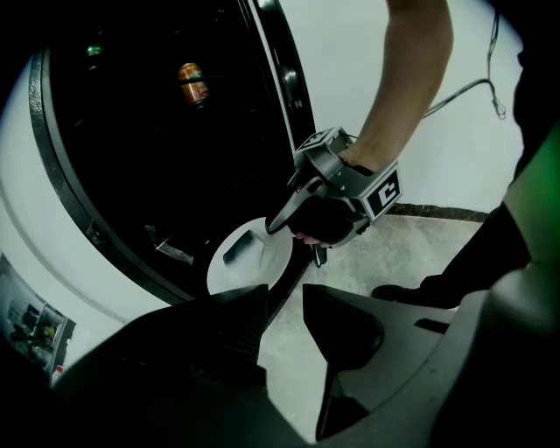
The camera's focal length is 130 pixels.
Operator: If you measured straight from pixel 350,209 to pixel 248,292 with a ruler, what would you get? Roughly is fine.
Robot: ~5 inches
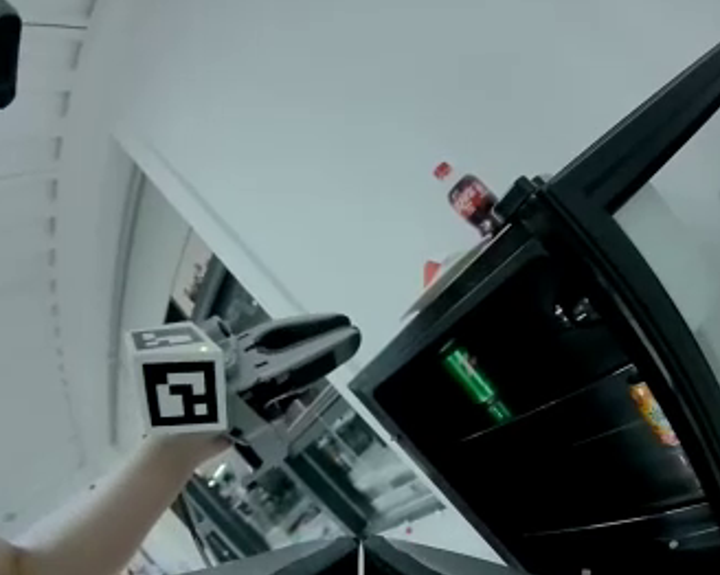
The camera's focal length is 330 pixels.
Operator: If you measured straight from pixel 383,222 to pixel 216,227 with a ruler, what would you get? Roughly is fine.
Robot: ~25 inches
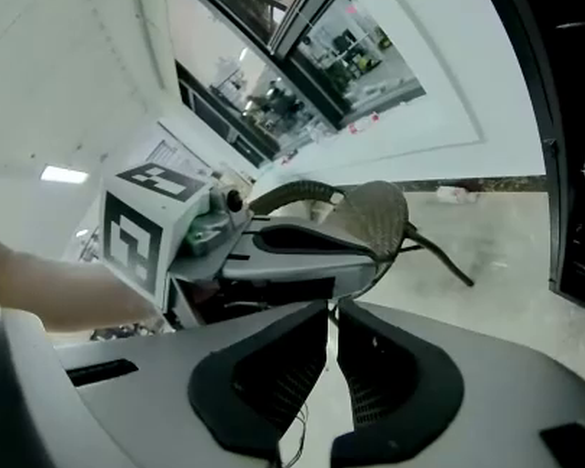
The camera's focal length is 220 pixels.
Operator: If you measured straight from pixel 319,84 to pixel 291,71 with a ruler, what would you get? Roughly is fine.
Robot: ~8 inches
